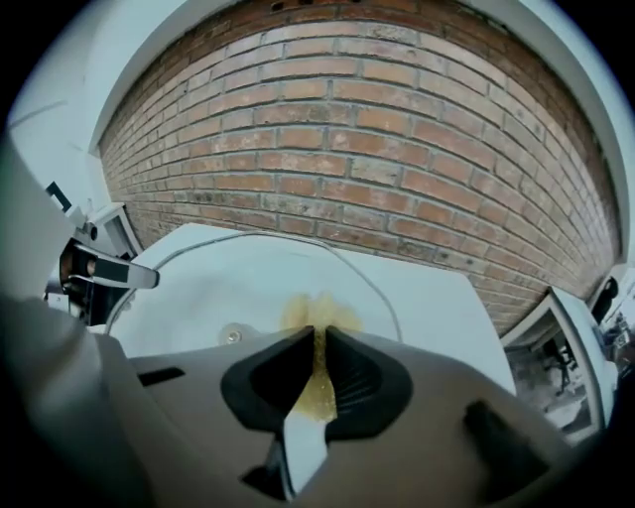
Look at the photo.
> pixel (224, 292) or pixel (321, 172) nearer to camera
pixel (224, 292)
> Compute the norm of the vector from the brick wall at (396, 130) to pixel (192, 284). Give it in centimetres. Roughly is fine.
~51cm
